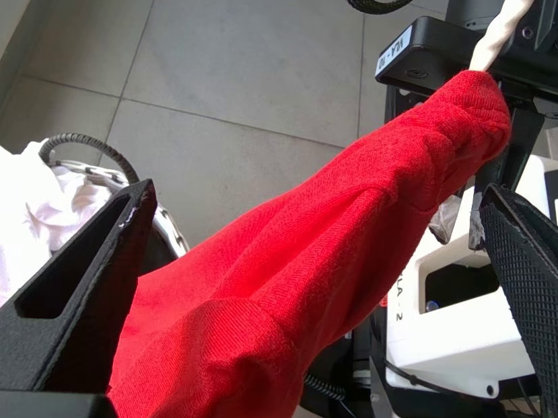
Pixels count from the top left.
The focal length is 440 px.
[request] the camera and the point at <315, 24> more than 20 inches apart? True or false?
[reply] True
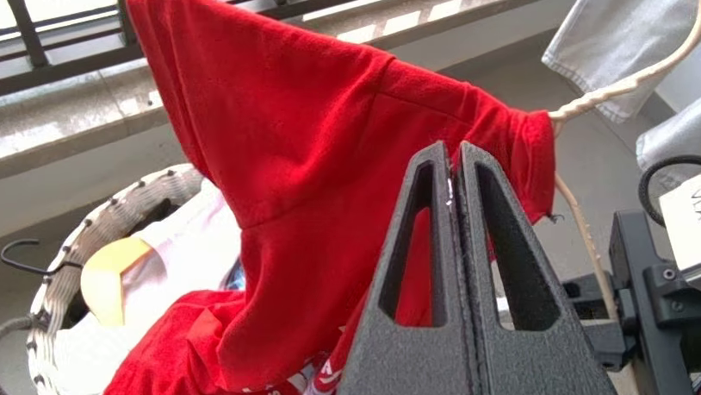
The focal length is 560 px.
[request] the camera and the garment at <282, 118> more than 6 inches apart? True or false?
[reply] True
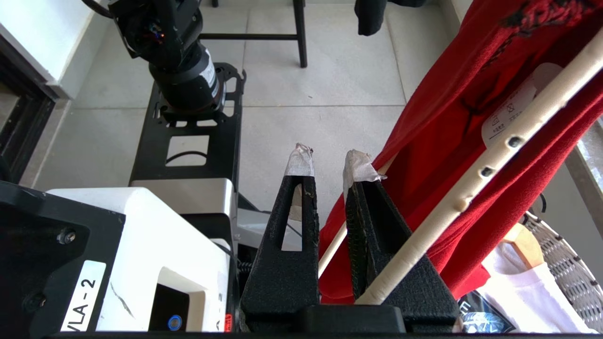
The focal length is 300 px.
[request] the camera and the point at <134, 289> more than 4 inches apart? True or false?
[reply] True
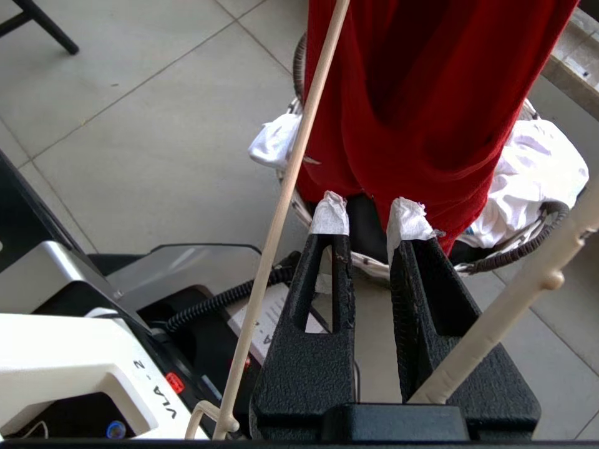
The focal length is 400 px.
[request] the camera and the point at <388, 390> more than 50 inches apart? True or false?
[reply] False
